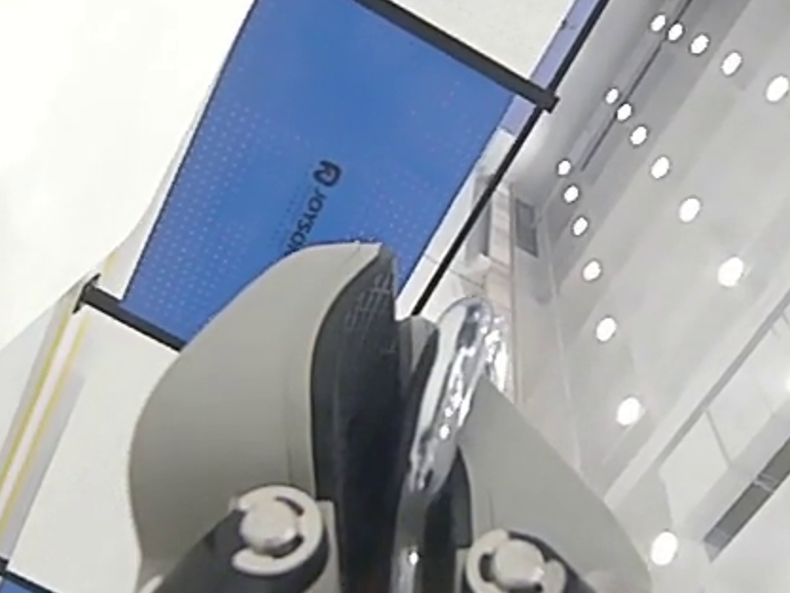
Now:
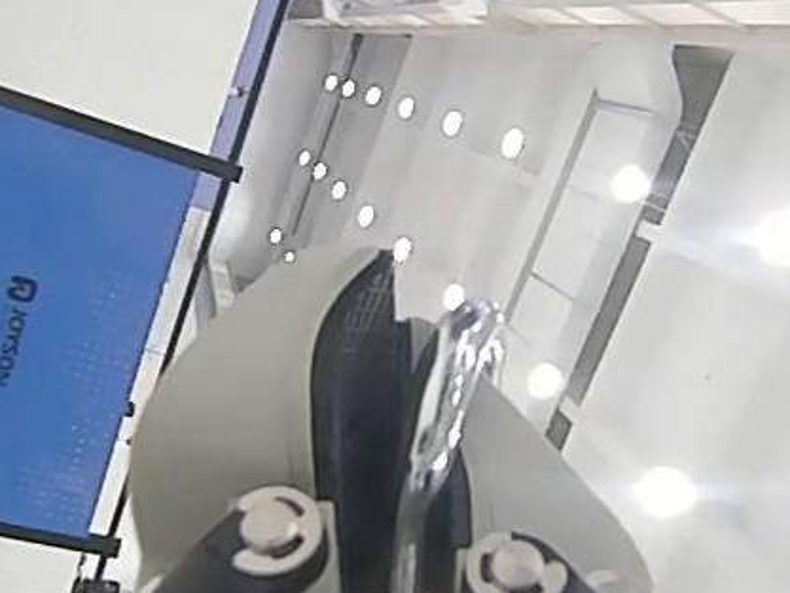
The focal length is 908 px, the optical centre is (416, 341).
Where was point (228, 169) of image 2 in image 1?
[543, 97]
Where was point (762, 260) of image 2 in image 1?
out of view
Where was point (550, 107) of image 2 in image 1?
out of view
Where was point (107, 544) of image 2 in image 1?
hidden
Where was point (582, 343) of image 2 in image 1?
out of view
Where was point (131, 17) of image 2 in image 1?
out of view
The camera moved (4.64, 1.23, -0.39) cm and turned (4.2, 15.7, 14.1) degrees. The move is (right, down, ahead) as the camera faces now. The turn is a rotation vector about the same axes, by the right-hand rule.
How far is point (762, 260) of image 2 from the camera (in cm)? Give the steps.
Match in image 1: out of view, so can't triangulate
Depth ~ 790.5 cm
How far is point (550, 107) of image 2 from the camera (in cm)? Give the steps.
Match in image 1: out of view, so can't triangulate
Depth ~ 1076.8 cm
